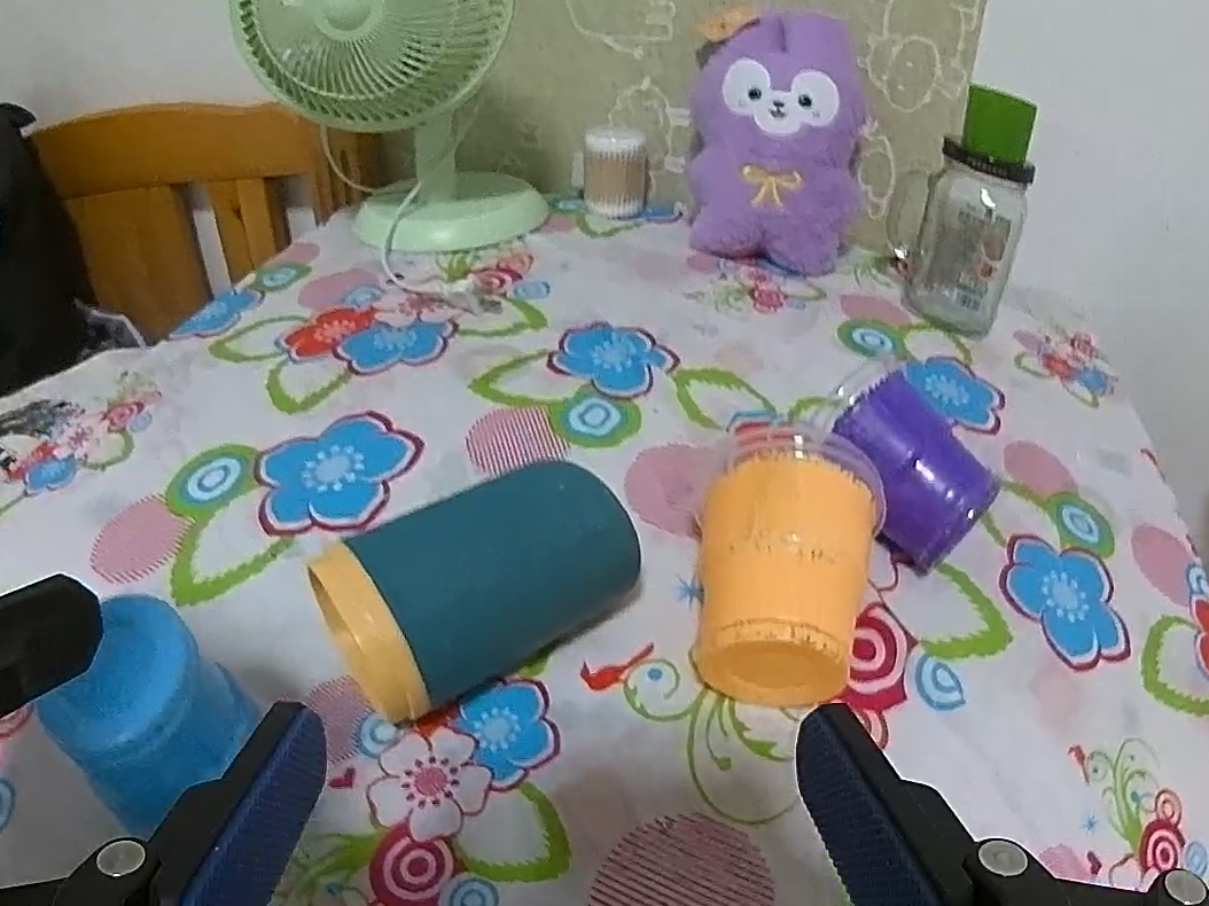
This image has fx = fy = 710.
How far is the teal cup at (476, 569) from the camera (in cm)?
24.7
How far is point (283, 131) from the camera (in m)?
0.622
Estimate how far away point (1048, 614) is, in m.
0.272
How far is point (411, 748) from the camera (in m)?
0.236
